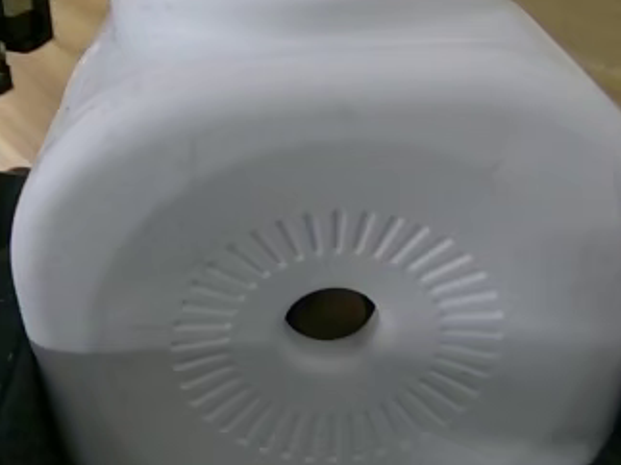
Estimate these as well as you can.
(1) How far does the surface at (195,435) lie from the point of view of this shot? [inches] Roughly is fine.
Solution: Somewhere near 3 inches.
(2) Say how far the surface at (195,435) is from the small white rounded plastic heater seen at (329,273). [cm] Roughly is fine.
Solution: About 2 centimetres apart.
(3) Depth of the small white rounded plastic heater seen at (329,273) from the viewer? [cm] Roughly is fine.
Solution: Maybe 7 centimetres.
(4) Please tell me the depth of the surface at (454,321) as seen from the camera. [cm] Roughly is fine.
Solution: Roughly 7 centimetres from the viewpoint.
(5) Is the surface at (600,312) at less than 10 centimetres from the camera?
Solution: yes
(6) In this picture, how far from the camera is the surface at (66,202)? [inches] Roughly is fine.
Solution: About 2 inches.
